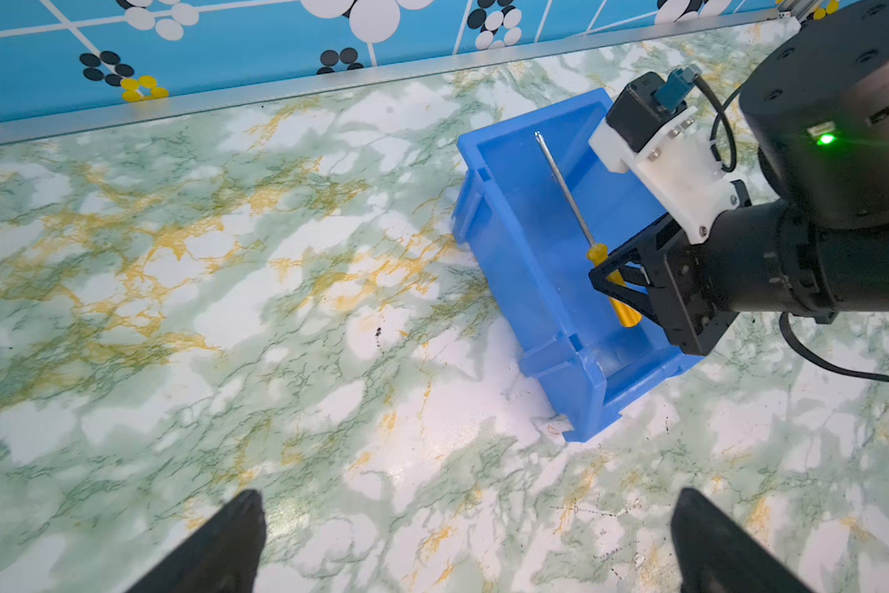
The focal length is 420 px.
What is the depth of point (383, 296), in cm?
38.8
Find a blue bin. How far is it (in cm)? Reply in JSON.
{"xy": [616, 357], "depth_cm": 41.5}
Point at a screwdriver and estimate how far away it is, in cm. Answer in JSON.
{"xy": [629, 316], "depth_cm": 31.1}
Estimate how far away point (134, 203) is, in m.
0.366
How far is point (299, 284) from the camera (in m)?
0.374
